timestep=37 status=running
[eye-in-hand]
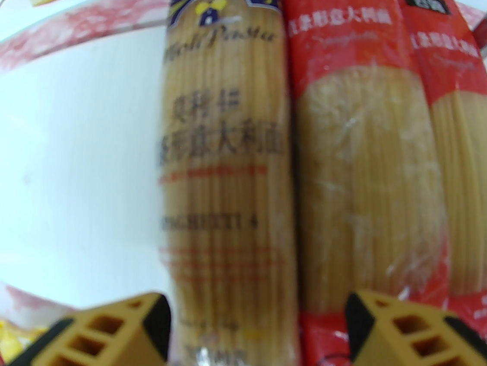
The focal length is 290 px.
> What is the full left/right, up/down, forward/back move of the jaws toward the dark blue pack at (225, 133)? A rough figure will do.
17 millimetres to the left, 42 millimetres up and 59 millimetres forward to reach the dark blue pack at (225, 133).
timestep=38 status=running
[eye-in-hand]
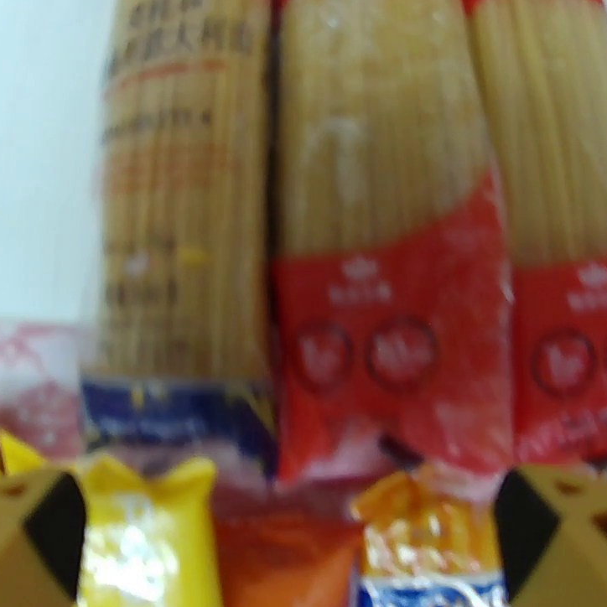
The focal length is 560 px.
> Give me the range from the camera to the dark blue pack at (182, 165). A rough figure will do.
Estimated at 178 millimetres.
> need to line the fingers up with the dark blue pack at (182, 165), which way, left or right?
Left, as far as I can tell.
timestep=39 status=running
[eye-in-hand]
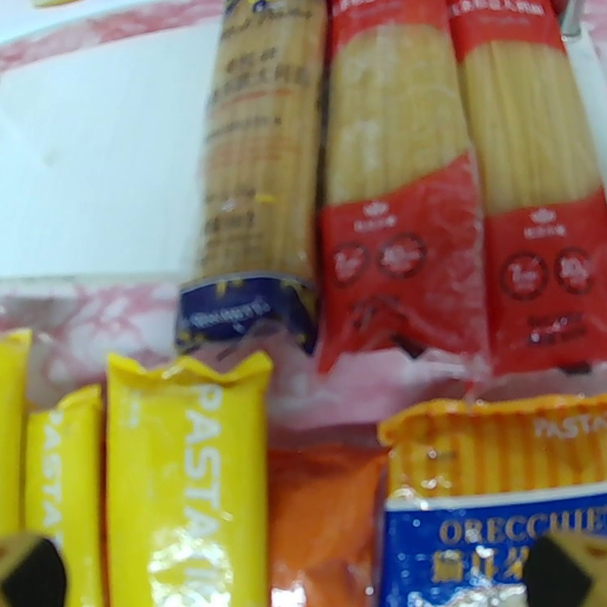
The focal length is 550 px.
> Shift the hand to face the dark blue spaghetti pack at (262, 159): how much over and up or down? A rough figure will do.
The offset is 18 millimetres to the left and 31 millimetres up.
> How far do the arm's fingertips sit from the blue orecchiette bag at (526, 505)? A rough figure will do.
It's 194 millimetres.
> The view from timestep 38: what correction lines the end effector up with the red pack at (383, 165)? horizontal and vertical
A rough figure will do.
The offset is 27 millimetres to the right and 26 millimetres up.
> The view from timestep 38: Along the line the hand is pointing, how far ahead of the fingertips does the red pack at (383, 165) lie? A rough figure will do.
About 105 millimetres.
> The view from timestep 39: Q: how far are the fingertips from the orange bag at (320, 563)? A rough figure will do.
174 millimetres, roughly.
